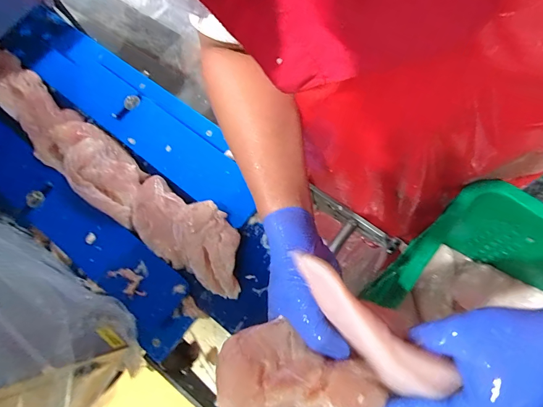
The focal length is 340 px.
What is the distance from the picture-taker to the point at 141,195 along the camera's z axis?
0.578m

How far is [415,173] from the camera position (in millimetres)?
363

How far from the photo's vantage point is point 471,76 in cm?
21.1

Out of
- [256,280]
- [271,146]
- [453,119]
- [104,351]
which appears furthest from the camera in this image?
[256,280]

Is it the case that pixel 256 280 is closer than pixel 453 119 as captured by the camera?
No

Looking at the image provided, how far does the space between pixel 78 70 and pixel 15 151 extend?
0.202 metres

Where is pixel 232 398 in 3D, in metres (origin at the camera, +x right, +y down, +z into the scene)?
(-0.024, 0.124, 0.213)

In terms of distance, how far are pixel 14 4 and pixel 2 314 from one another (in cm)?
53.9

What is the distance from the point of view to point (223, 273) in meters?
0.513

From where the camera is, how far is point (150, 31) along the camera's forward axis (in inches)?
68.74

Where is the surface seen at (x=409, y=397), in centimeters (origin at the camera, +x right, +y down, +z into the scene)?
(9.3, 13.1, 21.7)

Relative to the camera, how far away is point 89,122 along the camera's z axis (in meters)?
0.663

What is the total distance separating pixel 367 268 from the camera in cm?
56.1

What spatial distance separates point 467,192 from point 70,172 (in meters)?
0.584

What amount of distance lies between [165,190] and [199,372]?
32.4cm

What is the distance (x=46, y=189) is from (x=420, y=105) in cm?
60.7

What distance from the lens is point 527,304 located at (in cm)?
45.1

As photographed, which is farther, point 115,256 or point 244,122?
point 115,256

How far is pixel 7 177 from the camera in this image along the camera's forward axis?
605mm

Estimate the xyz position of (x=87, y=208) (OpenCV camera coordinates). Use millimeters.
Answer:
(-300, 10, 592)

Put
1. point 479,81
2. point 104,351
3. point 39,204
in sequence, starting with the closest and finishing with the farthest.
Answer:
1. point 479,81
2. point 104,351
3. point 39,204

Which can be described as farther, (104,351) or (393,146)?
(104,351)

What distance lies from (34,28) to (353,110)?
0.732 metres
